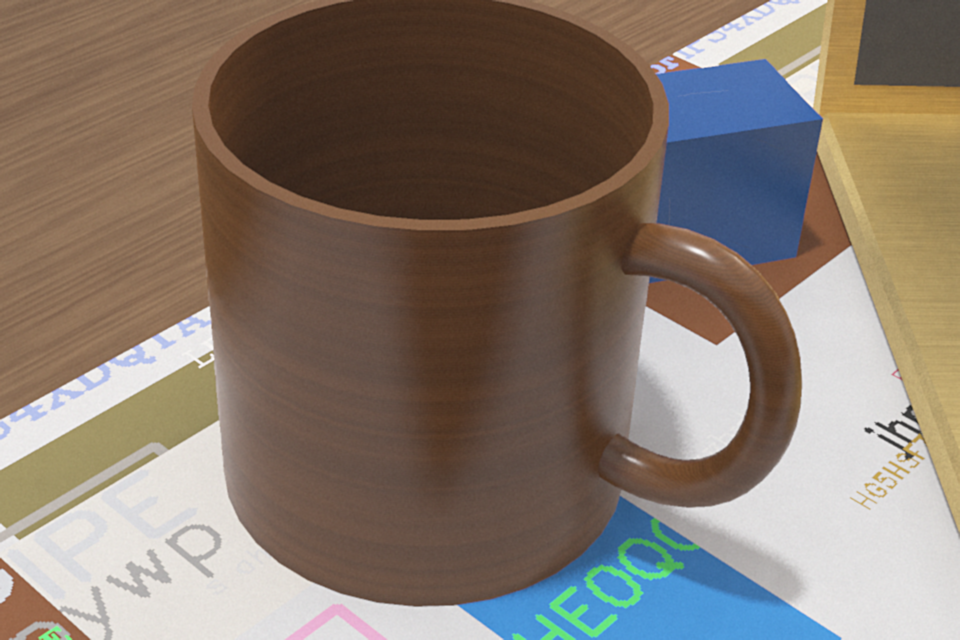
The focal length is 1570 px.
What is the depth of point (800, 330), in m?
0.40
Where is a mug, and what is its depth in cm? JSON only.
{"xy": [451, 337], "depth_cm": 28.0}
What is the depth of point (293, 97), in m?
0.34
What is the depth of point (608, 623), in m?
0.32
